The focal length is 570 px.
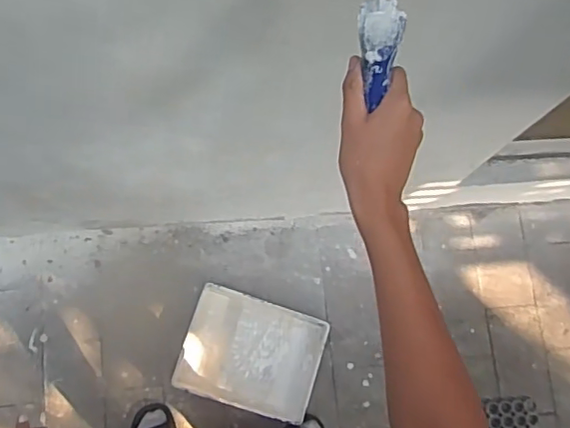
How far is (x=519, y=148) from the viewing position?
4.769 feet

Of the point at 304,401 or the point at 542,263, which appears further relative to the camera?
the point at 542,263

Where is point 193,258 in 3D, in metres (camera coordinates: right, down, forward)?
(-0.252, 0.123, 1.545)

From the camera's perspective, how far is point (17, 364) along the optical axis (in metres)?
1.498

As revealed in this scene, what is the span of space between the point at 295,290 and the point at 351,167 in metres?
1.086

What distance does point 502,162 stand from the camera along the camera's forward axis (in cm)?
147.7

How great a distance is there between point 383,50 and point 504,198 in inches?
49.23

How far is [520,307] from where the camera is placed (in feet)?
5.310

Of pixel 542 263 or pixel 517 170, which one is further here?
pixel 542 263

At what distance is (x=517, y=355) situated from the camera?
159.2 cm

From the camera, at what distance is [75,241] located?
1540 mm

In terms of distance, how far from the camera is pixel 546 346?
1606mm

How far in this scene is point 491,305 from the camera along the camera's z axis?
1617 mm

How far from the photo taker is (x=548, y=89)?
0.980 meters

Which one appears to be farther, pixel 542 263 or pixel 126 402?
pixel 542 263

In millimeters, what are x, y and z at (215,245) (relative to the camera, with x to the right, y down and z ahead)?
(-194, 88, 1559)

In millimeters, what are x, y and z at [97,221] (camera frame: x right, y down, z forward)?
(-530, 22, 1589)

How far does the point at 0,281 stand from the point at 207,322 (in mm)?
582

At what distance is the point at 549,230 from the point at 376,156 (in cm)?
138.4

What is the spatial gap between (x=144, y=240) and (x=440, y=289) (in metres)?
0.852

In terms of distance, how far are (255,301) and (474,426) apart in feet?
3.689
